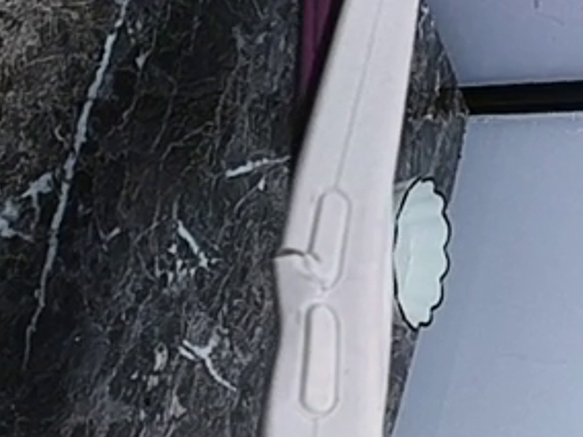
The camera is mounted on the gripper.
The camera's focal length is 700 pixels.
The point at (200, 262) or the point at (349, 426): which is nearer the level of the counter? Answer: point at (200, 262)
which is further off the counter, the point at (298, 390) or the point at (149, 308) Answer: point at (298, 390)
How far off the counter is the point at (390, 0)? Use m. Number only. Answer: 0.225
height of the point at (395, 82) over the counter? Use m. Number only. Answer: 0.229
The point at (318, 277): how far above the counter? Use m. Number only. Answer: 0.230
